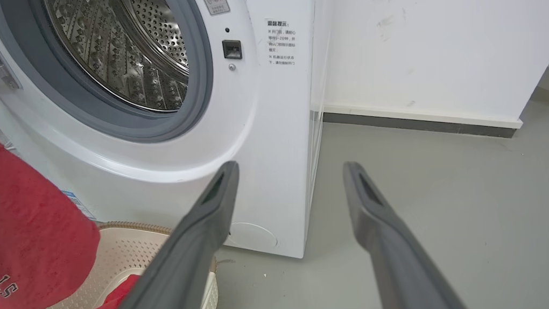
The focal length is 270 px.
Would you say the basket at <127, 242> lies more than 52 in from where the camera is? Return a boolean.
=> False
How far does the spot at <353, 183> lie from the point of view of this shot in inches?
=> 3.9
Need the closer of the spot at <390, 75> and the spot at <289, 59> to the camera.
=> spot at <289, 59>
Are the camera and the spot at <368, 213> more than 8 in apart? Return a boolean.
=> False
I'd like the distance from the camera to the spot at <373, 139>. In inches, please.
=> 37.0
i need the depth for the spot at <275, 208>
In inches, please.
=> 19.0
Can you tell how far the spot at <24, 283> is from the camera in inches?
=> 10.9
